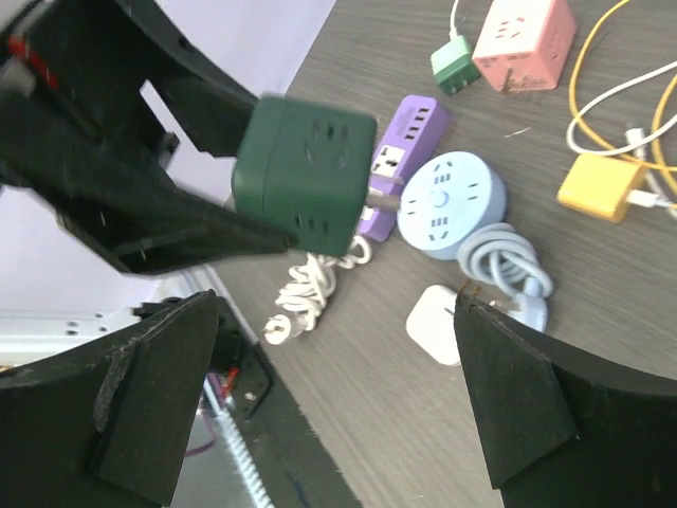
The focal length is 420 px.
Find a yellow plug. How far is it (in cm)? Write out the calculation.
Pixel: (598, 184)
Edge pixels: (591, 215), (610, 158)
Size in the image = √((610 − 591)² + (215 − 158)²) = 60 px
Physical size ≈ 4.3 cm
Distance from the camera = focal length × physical size ÷ size in the image = 420 × 4.3 ÷ 60 = 30.1 cm
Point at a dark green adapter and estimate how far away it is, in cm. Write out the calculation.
Pixel: (302, 169)
Edge pixels: (236, 160), (367, 190)
Size in the image = √((367 − 236)² + (190 − 160)²) = 134 px
Physical size ≈ 5.5 cm
Distance from the camera = focal length × physical size ÷ size in the image = 420 × 5.5 ÷ 134 = 17.2 cm
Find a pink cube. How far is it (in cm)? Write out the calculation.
Pixel: (525, 41)
Edge pixels: (476, 46), (570, 46)
Size in the image = 570 − 476 = 94 px
Physical size ≈ 8.0 cm
Distance from the camera = focal length × physical size ÷ size in the image = 420 × 8.0 ÷ 94 = 35.7 cm
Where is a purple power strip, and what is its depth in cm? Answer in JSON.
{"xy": [419, 122], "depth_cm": 43.0}
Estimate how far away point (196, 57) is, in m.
0.20
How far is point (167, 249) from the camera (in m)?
0.20
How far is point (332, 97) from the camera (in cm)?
59.6
